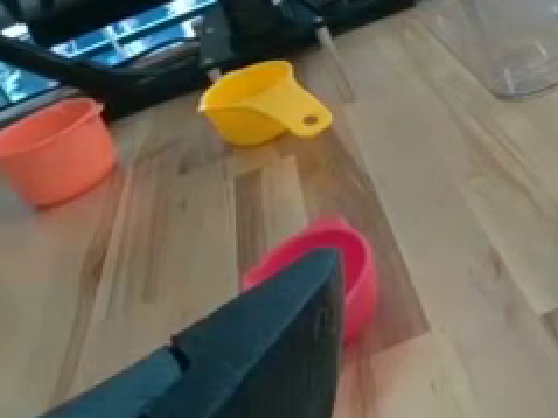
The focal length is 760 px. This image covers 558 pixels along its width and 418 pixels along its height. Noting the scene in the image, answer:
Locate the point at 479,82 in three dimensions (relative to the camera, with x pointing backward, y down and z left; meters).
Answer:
(-0.520, -0.090, -0.142)

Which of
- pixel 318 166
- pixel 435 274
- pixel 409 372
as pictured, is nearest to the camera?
pixel 409 372

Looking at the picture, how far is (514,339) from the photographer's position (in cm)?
30.7

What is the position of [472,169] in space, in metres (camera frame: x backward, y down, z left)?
(-0.430, -0.023, -0.113)

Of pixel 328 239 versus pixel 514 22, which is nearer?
pixel 328 239

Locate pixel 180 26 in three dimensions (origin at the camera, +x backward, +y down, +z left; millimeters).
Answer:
(-994, -232, 120)

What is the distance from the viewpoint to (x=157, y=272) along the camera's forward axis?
1.579 feet

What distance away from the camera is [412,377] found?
317 mm

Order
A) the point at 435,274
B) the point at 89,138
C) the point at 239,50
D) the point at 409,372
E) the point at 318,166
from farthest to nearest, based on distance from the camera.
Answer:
the point at 239,50 → the point at 89,138 → the point at 318,166 → the point at 435,274 → the point at 409,372

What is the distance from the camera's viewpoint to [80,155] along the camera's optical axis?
623 millimetres

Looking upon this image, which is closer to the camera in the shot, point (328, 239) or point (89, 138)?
point (328, 239)

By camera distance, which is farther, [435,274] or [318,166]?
[318,166]

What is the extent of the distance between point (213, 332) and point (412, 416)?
0.781 ft

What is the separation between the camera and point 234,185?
539 millimetres

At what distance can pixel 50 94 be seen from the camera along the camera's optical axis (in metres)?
0.80

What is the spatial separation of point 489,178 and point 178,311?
18.5cm

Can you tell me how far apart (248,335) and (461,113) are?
442 mm

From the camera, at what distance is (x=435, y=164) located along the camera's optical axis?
0.45 m

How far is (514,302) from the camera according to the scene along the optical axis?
1.068ft

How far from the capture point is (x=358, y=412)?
315 millimetres

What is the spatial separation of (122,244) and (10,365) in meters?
0.10

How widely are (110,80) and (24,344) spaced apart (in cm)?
33.6

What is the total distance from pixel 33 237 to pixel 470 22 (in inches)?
13.86
